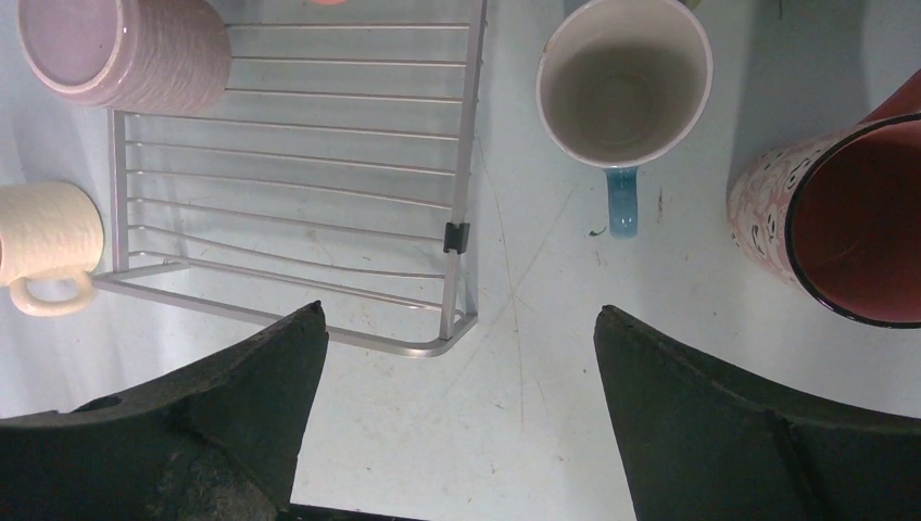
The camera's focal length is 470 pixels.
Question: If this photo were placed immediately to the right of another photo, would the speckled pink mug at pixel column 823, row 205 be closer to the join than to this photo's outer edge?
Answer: no

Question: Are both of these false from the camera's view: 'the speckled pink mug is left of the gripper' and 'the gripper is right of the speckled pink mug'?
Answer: yes

